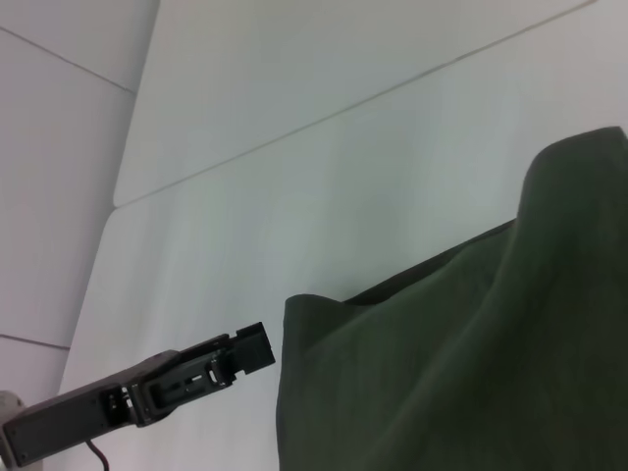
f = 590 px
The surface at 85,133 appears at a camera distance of 89.5 centimetres.
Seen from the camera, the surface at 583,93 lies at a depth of 32.7 centimetres.
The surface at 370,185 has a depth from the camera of 43.7 centimetres.
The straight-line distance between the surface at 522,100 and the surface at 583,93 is 3.7 centimetres.
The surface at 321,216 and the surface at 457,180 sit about 13.0 centimetres from each other.
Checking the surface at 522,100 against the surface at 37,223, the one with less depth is the surface at 522,100.
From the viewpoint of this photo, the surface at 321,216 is 47.1 centimetres away.
